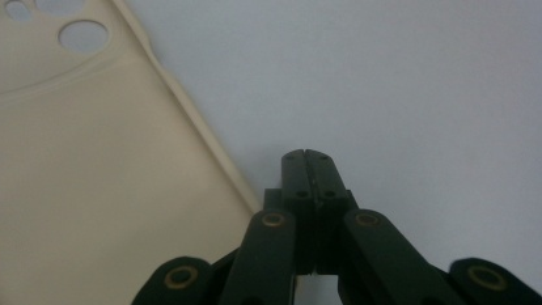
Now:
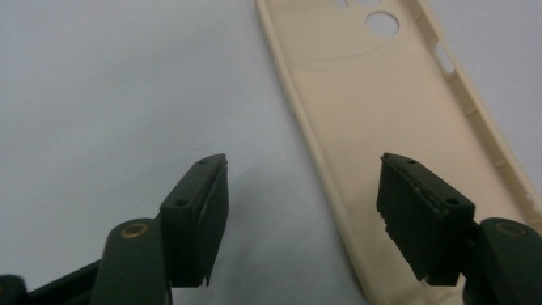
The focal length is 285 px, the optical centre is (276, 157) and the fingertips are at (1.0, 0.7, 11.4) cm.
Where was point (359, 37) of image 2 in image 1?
[48, 56]
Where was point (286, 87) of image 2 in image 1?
out of view
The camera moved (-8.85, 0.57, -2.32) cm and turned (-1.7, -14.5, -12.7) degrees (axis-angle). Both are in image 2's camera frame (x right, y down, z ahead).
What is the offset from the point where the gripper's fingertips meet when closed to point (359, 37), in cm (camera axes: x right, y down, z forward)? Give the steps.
Match in image 1: (48, 56)
Lens distortion: small
Corrected for the turn = (48, 56) rotated by (1.7, 14.5, 12.7) degrees = (169, 26)
Shift in x = 169 - 359 = -190 px
Pixels from centre = 169 - 276 = -107 px
Depth = (focal length * move right - pixels from centre * move ahead) / shift = (285 * (-8.85) - (-107) * (-2.32)) / (-190) = (-2522.25 - 248.24) / (-190) = -2770.49 / (-190) = 14.6 cm
Right of the camera = (x - centre x) * depth / focal length = (359 - 276) * 14.6 / 285 = 4.3 cm
Down from the camera = (y - centre y) * depth / focal length = (37 - 157) * 14.6 / 285 = -6.1 cm
Offset = (right, down, depth) - fingertips = (4.3, -6.1, 14.6) - (1.0, 0.7, 11.4) = (3.3, -6.8, 3.2) cm
Between the fingers? no
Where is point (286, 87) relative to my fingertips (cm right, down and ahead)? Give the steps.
Match in image 1: out of view, so can't triangulate
Depth ≈ 13.8 cm
Right of the camera = (x - centre x) * depth / focal length = (286 - 276) * 13.8 / 285 = 0.5 cm
Down from the camera = (y - centre y) * depth / focal length = (87 - 157) * 13.8 / 285 = -3.4 cm
Offset = (right, down, depth) - fingertips = (0.5, -3.4, 13.8) - (1.0, 0.7, 11.4) = (-0.5, -4.1, 2.4) cm
Between the fingers? no
